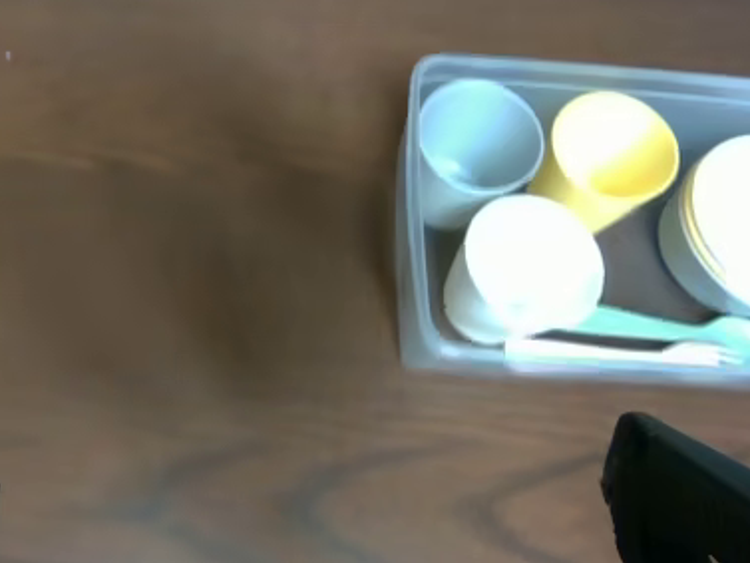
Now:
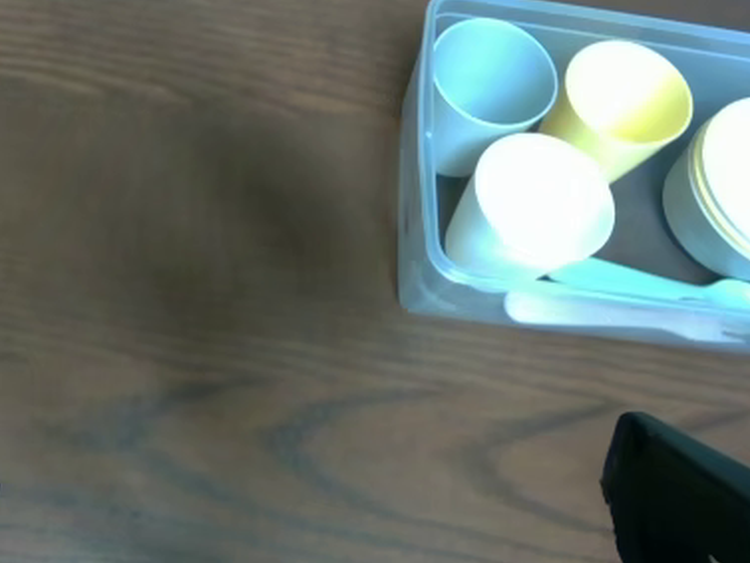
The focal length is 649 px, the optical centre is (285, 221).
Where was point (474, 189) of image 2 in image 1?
[465, 259]
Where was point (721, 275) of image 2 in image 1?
[719, 312]
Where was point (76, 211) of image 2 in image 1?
[85, 288]
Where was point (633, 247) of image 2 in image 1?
[631, 289]
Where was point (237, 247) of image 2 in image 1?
[241, 314]
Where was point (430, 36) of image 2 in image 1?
[416, 103]
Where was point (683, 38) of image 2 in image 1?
[667, 85]
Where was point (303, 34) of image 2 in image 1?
[295, 92]
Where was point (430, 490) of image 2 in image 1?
[438, 546]
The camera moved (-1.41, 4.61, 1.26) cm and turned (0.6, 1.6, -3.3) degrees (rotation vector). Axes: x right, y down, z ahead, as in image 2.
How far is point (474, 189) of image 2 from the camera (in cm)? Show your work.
In image 1: (465, 259)
Lens distortion: small
Corrected for the turn = (465, 259) rotated by (-0.6, -1.6, 3.3) degrees = (443, 275)
Disparity in y = 275 - 189 = 86 px
Pixels from centre = 275 - 221 = 54 px
Depth = (focal length * move down - pixels from centre * move ahead) / disparity = (649 * 4.61 - 54 * 1.26) / 86 = (2991.89 - 68.04) / 86 = 2923.85 / 86 = 34.0 cm
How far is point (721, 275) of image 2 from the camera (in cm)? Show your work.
In image 1: (719, 312)
Lens distortion: small
Corrected for the turn = (719, 312) rotated by (-0.6, -1.6, 3.3) degrees = (688, 341)
Disparity in y = 341 - 275 = 66 px
Pixels from centre = 341 - 221 = 120 px
Depth = (focal length * move down - pixels from centre * move ahead) / disparity = (649 * 4.61 - 120 * 1.26) / 66 = (2991.89 - 151.2) / 66 = 2840.69 / 66 = 43.0 cm
